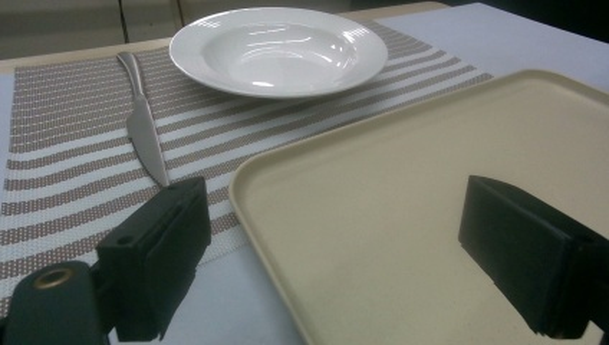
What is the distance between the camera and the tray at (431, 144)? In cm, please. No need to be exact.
25 cm
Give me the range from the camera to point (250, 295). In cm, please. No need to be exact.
16 cm
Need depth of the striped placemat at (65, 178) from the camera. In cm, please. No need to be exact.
21 cm
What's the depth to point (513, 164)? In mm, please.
240 mm
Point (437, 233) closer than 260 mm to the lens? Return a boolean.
True
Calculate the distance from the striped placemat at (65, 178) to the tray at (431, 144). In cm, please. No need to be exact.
27 cm
